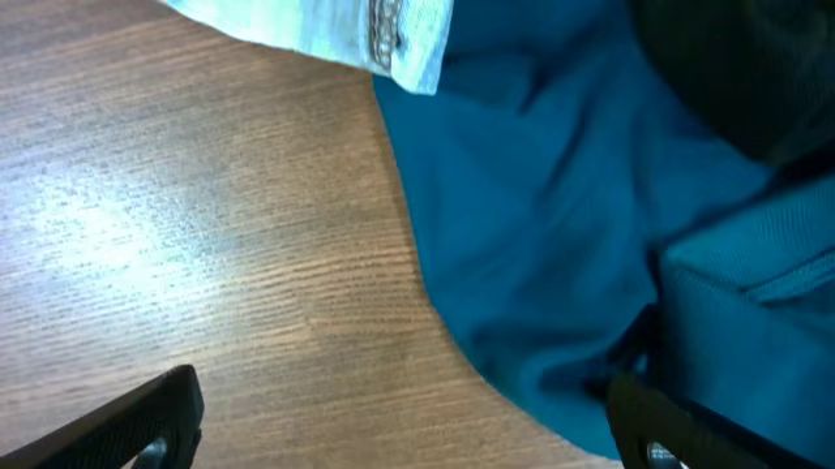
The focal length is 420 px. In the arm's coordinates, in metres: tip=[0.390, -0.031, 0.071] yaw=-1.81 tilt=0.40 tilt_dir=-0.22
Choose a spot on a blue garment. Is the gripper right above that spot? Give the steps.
Blue garment: at (566, 171)
Spot straight below the gripper: (415, 311)
Offset right in the image ~ 0.054 m
Offset up in the image ~ 0.055 m
Image right, in the arm's axes = (cos(yaw), sin(yaw)) = (cos(-1.81), sin(-1.81)) = (-0.237, -0.972)
Image up, in the arm's axes = (-sin(yaw), cos(yaw)) = (0.972, -0.237)
Move = offset right * image right + offset up * image up = 0.054 * (-0.237, -0.972) + 0.055 * (0.972, -0.237) = (0.041, -0.066) m
Goal = tip + move = (0.390, -0.031) + (0.041, -0.066) = (0.431, -0.097) m
Length of the move = sqrt(0.041**2 + (-0.066)**2) = 0.078 m
Lined up (within 0.02 m)? 0.078 >= 0.02, so no
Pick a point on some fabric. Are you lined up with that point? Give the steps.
Fabric: at (381, 37)
Spot straight below the gripper: (415, 311)
Offset right in the image ~ -0.008 m
Offset up in the image ~ 0.084 m
Image right, in the arm's axes = (cos(yaw), sin(yaw)) = (cos(-1.81), sin(-1.81)) = (-0.237, -0.972)
Image up, in the arm's axes = (-sin(yaw), cos(yaw)) = (0.972, -0.237)
Move = offset right * image right + offset up * image up = -0.008 * (-0.237, -0.972) + 0.084 * (0.972, -0.237) = (0.084, -0.012) m
Goal = tip + move = (0.390, -0.031) + (0.084, -0.012) = (0.474, -0.043) m
Length of the move = sqrt(0.084**2 + (-0.012)**2) = 0.085 m
Lined up (within 0.02 m)? 0.085 >= 0.02, so no
